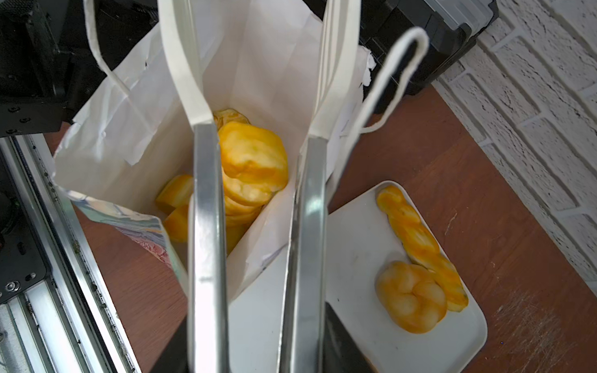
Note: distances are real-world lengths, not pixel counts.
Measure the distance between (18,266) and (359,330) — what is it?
17.67 inches

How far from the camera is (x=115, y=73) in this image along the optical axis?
5.92 inches

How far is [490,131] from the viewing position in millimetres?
595

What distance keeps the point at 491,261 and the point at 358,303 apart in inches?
11.02

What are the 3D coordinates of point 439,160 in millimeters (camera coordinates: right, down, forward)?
(270, -50, 574)

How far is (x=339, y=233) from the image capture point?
45.6cm

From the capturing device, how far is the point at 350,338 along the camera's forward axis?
8.5cm

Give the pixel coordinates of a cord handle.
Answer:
(379, 83)

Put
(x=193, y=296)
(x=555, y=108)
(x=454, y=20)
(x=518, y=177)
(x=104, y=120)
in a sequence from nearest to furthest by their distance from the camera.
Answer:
(x=193, y=296), (x=104, y=120), (x=454, y=20), (x=555, y=108), (x=518, y=177)

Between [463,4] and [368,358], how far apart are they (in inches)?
19.57

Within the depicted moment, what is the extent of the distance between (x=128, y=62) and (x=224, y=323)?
0.16m

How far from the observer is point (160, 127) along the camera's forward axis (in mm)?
199

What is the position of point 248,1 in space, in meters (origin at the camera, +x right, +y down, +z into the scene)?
(-0.044, -0.149, 0.221)

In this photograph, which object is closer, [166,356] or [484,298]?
[166,356]

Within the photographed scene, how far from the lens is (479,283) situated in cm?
52.8

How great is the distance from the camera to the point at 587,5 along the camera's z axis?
42.4 cm

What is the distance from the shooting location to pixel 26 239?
296mm

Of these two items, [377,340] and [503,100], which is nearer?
[377,340]

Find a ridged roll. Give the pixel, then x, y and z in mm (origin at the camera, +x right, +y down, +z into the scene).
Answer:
(252, 161), at (-38, -19, 216)
